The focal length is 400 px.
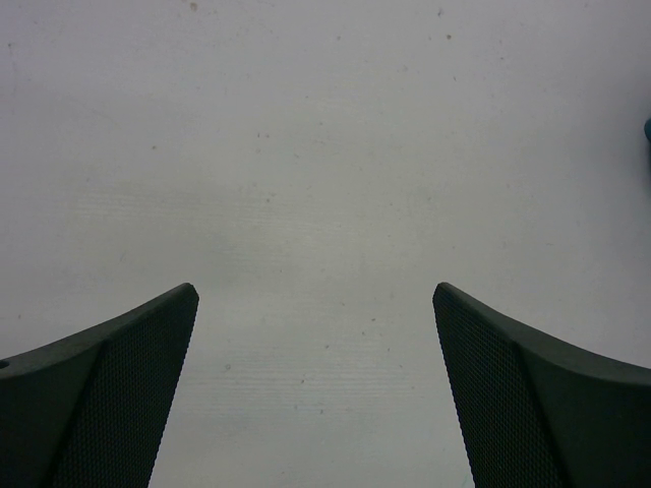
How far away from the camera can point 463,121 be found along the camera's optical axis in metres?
0.420

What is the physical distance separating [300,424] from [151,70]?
0.322m

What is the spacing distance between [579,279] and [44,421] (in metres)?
0.505

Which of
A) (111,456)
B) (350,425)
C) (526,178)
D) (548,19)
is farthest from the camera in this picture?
(548,19)

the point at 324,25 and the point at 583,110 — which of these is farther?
the point at 583,110

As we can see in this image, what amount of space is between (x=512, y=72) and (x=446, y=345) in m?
0.422

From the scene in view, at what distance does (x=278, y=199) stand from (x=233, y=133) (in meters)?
0.068

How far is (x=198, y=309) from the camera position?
0.320 m

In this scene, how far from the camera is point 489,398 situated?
0.323 feet

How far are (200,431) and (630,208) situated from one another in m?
0.540

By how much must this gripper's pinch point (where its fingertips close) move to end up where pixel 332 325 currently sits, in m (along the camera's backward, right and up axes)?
(-0.205, 0.008, -0.046)

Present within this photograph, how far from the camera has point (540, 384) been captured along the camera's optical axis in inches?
2.90

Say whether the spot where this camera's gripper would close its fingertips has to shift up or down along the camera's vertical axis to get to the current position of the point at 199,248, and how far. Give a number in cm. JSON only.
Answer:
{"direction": "up", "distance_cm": 2.3}

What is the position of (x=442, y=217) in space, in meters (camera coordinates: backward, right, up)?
(-0.400, 0.112, 0.031)

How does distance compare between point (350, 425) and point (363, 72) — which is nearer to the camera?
point (350, 425)

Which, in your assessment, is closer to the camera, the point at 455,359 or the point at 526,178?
the point at 455,359

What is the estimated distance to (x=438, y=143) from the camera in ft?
1.337

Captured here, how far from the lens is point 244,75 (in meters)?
0.350

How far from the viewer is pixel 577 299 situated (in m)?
0.446

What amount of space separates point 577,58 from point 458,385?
52.1 centimetres

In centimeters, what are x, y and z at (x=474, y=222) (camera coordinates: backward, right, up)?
(-41.2, 14.8, 2.6)

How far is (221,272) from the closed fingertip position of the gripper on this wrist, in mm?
198

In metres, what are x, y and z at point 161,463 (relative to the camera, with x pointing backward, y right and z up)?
(-0.300, -0.131, -0.165)

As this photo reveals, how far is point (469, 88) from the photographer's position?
427 mm

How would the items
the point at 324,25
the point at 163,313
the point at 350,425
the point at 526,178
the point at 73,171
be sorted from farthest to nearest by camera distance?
the point at 526,178
the point at 324,25
the point at 350,425
the point at 73,171
the point at 163,313

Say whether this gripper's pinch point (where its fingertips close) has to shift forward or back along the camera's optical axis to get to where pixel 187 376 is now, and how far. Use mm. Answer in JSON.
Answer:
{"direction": "forward", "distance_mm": 164}

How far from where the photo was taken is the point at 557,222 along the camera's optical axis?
1.467 feet
